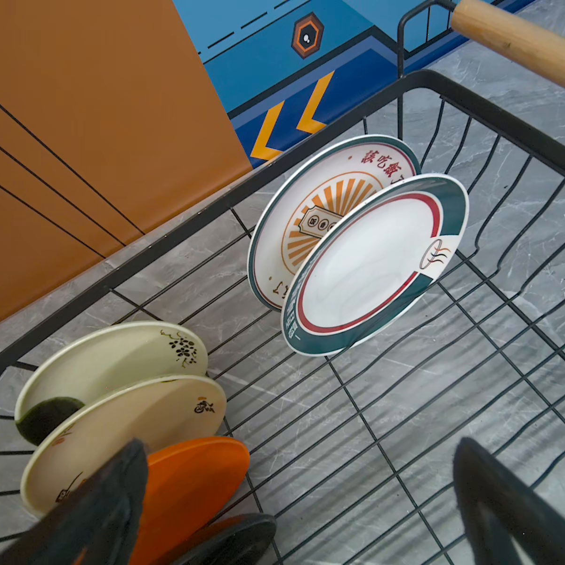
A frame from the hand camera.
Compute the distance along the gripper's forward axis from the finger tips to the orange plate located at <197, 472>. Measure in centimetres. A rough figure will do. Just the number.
9
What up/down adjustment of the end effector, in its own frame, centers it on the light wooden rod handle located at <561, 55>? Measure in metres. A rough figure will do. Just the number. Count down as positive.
-0.11
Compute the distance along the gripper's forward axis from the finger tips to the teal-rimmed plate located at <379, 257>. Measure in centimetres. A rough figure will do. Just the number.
19
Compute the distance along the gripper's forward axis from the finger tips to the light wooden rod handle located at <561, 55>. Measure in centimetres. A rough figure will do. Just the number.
14
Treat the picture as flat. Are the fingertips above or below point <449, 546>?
above
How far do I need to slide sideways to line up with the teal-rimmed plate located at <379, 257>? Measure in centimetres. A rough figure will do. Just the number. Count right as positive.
+7
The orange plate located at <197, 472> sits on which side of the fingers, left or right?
left
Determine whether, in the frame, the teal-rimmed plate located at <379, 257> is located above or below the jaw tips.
above
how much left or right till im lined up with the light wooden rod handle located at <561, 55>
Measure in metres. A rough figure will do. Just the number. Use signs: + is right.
+0.15
